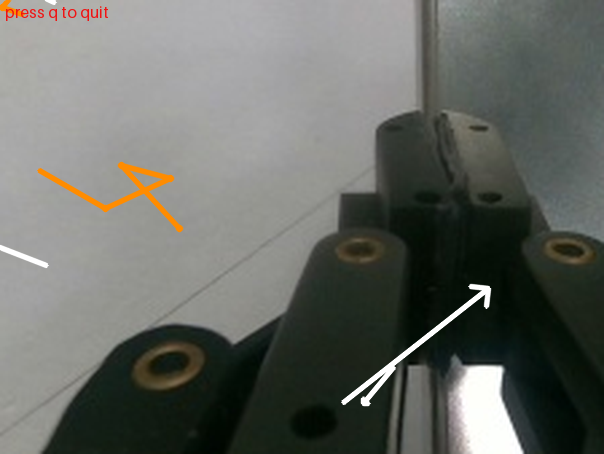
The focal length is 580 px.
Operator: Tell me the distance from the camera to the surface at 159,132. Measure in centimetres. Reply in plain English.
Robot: Approximately 21.3 cm.
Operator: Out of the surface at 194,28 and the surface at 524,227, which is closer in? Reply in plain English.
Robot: The surface at 524,227 is closer.
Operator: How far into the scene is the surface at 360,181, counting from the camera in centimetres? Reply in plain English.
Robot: The camera is 20.5 cm from the surface at 360,181.
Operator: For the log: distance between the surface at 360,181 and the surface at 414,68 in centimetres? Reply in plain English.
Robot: Looks like 5.9 cm.
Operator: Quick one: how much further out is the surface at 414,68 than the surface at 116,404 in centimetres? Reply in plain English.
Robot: Roughly 16.8 cm.
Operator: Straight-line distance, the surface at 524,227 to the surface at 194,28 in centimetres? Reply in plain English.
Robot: Best guess: 18.7 cm.
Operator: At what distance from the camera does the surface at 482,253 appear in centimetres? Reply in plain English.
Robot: 8.4 cm.
